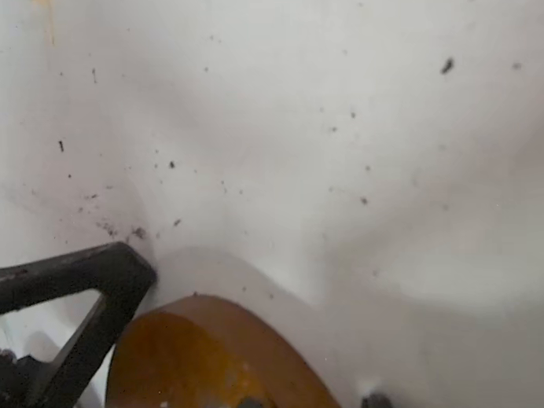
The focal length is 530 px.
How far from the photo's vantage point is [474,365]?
0.273 ft

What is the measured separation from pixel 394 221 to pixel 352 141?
0.015 m

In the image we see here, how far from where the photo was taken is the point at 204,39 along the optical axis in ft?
0.397

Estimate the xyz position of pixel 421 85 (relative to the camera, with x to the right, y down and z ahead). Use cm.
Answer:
(2.4, -1.7, 8.0)

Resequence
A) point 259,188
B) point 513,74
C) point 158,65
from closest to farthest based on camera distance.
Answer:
point 513,74, point 259,188, point 158,65

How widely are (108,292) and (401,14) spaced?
0.370ft

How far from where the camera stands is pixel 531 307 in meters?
0.074

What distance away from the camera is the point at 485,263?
78mm

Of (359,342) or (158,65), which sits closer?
(359,342)

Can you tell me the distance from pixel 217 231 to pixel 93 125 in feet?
0.229

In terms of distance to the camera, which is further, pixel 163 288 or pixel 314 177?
pixel 163 288

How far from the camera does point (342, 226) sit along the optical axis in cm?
9.8

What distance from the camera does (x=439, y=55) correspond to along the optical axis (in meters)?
0.076

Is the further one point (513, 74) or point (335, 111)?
point (335, 111)

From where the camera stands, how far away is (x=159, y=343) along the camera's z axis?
135 mm

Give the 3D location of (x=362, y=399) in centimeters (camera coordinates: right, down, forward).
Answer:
(1.7, 3.2, 9.8)

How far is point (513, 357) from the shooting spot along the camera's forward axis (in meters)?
0.078

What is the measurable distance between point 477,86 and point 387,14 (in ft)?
0.063

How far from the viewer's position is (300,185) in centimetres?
10.5

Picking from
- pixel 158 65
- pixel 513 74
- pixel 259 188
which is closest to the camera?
pixel 513 74

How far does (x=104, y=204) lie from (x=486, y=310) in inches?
5.15

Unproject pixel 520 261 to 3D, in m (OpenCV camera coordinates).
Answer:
(0.035, 0.007, 0.074)
